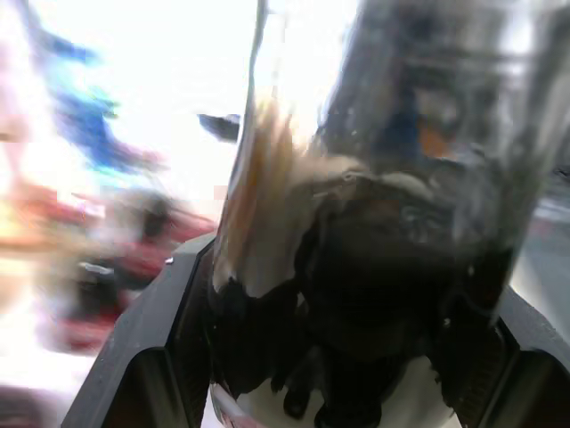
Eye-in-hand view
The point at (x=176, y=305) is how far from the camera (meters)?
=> 0.07
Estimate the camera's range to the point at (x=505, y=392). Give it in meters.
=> 0.06
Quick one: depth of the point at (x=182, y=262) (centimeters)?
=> 7
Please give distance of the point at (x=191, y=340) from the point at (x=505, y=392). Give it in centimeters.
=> 6
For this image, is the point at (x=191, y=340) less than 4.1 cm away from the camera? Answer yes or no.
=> no
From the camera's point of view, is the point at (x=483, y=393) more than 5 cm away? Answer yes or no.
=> yes
